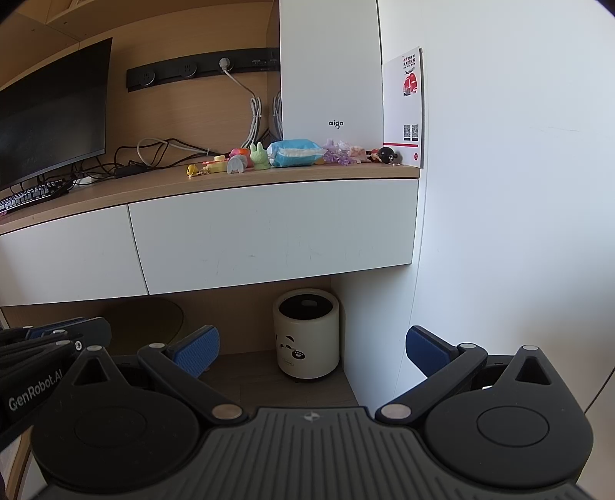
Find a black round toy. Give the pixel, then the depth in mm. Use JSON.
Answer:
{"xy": [388, 155], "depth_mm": 492}

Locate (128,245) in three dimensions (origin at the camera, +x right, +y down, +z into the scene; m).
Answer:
(-0.262, -0.023, 0.400)

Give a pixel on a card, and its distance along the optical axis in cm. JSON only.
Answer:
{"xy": [408, 108], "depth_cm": 44.3}

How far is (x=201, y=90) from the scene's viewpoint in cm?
78.8

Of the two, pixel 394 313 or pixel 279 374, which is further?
pixel 279 374

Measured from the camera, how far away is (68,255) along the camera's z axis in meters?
0.398

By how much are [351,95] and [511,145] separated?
1.331ft

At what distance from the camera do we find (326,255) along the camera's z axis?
1.527 feet

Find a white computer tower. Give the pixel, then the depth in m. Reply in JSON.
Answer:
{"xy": [331, 69], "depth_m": 0.519}

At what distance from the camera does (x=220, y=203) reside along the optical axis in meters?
0.403

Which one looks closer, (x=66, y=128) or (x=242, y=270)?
(x=242, y=270)

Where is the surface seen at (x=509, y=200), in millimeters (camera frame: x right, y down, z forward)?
(243, -68, 255)

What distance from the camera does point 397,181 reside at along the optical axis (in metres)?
0.447

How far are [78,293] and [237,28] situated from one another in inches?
36.07

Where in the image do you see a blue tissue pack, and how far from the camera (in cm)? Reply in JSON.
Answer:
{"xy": [296, 153], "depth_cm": 42.9}

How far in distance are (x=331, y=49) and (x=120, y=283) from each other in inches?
24.68

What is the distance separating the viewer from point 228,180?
0.394 meters

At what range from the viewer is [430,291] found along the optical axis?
44.1 cm

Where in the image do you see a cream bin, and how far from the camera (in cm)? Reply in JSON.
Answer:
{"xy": [308, 333], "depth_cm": 83.2}

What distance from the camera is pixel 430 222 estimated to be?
1.413 feet

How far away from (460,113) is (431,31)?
0.157 metres

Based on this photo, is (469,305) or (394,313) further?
(394,313)
